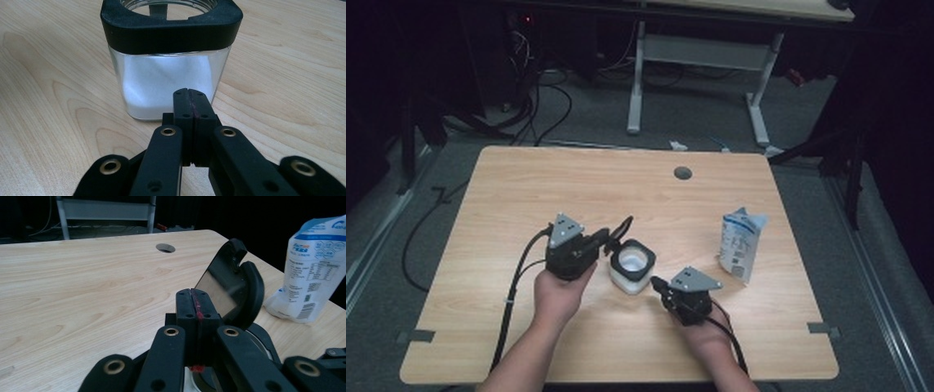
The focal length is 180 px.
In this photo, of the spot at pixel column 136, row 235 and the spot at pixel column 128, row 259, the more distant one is the spot at pixel column 136, row 235.
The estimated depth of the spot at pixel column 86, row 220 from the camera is 1.44 meters.
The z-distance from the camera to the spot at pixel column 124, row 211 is 1.49 meters.
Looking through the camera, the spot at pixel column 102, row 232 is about 1.60 meters away.
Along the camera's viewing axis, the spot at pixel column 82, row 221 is 1.44 meters out.
